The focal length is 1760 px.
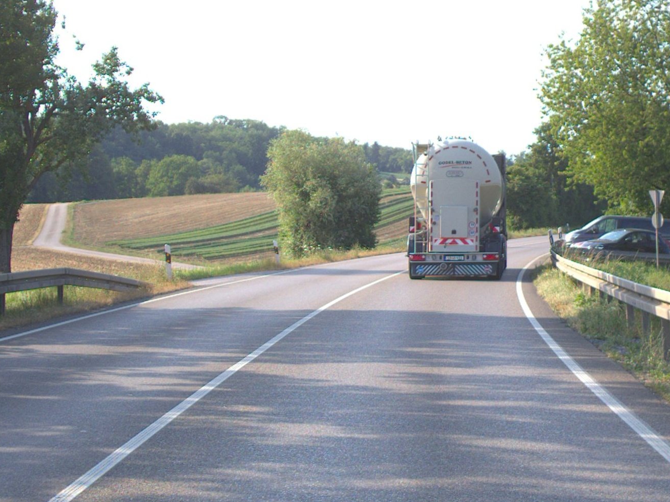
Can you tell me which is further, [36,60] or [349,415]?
[36,60]

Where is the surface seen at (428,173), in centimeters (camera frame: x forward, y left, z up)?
(4675, -251, 206)

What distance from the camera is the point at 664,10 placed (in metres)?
79.2

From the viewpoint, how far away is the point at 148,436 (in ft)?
40.6

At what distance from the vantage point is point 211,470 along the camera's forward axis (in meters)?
10.8

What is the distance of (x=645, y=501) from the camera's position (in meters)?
9.45

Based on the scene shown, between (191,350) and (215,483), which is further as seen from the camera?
(191,350)

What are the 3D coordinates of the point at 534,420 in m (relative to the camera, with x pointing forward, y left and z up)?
(13.38, -1.53, -1.29)

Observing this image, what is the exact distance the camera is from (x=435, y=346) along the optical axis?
68.2 ft

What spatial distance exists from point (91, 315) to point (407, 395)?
13.6m

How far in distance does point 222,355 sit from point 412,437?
7.73 m

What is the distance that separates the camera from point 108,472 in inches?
419

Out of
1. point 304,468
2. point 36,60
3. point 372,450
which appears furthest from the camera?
point 36,60

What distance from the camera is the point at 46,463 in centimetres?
1120

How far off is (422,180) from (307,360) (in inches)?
1118

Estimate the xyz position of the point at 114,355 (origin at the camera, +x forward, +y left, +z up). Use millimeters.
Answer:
(19938, 2493, -1181)

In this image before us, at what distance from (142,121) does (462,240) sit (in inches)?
699

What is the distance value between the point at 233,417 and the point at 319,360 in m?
5.48

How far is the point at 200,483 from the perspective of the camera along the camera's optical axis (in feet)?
33.5

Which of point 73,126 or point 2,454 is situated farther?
point 73,126

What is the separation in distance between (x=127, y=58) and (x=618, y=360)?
4282 centimetres

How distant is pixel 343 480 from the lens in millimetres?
10273

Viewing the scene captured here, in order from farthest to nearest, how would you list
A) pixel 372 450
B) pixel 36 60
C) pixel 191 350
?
pixel 36 60, pixel 191 350, pixel 372 450
